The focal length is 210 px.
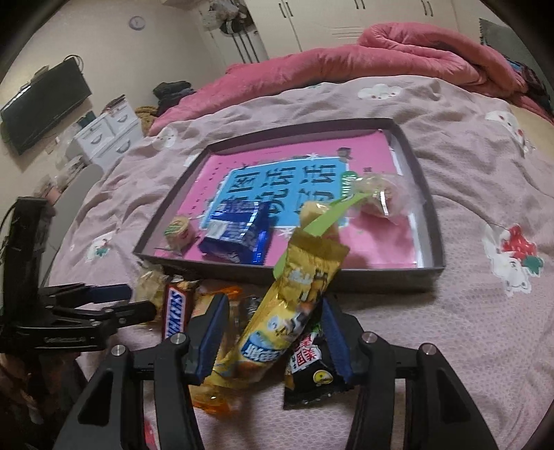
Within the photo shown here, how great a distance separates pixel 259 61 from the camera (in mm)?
2273

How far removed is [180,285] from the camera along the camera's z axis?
0.17m

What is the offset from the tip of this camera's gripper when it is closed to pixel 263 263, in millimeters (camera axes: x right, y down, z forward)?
(-11, -19, 53)

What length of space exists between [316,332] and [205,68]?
3446mm

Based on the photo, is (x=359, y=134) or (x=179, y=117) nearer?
(x=359, y=134)

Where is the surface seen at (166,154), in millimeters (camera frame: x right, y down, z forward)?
(-264, -213, 437)

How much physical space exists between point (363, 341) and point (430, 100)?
0.45 metres

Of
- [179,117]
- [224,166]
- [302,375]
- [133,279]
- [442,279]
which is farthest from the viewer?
[179,117]

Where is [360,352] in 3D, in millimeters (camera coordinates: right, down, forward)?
(33, 42, 68)

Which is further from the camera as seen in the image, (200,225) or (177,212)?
(177,212)

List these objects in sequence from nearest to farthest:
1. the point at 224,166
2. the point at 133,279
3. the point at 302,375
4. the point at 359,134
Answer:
the point at 302,375
the point at 133,279
the point at 359,134
the point at 224,166

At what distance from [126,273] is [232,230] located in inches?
6.48

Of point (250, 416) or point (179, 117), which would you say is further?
point (179, 117)

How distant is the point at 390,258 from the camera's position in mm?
146

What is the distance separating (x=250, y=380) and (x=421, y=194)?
19.1 centimetres

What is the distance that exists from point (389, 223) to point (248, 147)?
0.819ft

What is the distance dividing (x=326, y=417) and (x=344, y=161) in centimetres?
25.2

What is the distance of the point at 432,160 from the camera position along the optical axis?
18.0cm

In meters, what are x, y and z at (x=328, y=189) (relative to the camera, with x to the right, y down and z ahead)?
(0.056, -0.056, 0.213)

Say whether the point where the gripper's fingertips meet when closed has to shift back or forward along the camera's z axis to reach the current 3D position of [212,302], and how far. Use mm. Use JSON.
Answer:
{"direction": "back", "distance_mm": 25}

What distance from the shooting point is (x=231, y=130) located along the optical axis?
0.37m

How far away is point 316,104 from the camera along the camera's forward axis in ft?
1.06

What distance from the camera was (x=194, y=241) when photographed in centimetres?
23.1

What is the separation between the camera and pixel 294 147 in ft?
0.94

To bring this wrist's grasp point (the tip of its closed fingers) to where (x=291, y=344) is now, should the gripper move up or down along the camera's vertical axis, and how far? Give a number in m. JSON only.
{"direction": "down", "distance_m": 0.021}

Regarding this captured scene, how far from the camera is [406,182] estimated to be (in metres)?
0.14

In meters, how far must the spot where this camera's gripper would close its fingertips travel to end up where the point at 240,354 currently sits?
0.04
